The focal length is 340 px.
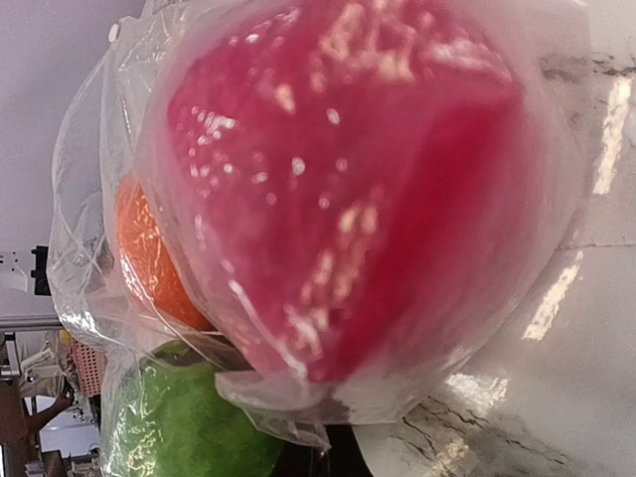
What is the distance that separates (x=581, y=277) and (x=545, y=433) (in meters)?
0.04

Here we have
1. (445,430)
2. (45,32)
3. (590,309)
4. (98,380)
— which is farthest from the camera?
(98,380)

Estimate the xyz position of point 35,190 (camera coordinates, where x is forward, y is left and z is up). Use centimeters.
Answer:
(57.6, 59.9, 9.9)

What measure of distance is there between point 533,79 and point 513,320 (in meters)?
0.06

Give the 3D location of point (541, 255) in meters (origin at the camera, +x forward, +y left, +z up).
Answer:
(0.069, -0.055, -0.005)

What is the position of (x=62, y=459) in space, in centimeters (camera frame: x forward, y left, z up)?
(218.1, 237.2, -213.9)

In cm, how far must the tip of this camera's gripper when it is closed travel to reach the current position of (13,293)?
90.6

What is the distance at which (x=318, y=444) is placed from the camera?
0.224 ft

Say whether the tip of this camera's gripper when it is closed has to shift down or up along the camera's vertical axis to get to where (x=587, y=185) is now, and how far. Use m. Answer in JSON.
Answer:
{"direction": "up", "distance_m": 0.064}

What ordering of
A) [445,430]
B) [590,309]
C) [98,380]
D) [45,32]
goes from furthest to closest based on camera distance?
[98,380], [45,32], [445,430], [590,309]

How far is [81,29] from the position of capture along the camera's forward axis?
0.51 meters

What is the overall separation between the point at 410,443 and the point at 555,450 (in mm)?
48

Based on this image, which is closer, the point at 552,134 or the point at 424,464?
the point at 552,134

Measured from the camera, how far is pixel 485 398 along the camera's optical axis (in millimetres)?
79

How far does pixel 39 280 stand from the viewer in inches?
17.92

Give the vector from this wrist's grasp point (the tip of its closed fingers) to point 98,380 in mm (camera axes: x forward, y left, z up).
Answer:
(738, 635, -381)

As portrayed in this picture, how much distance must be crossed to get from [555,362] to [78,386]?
117.1 centimetres

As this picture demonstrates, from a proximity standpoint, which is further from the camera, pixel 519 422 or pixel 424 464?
pixel 424 464

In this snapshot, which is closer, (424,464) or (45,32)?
(424,464)

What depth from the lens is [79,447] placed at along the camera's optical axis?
257.2 cm

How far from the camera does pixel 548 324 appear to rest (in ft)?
0.22

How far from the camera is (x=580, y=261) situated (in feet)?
0.21

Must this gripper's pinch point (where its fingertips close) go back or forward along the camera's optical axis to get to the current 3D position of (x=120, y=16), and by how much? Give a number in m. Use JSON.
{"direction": "forward", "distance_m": 0.453}

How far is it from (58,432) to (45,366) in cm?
283.2

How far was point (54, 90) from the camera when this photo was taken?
1.748 ft

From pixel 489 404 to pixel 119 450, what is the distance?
10.7cm

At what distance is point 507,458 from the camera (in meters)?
0.07
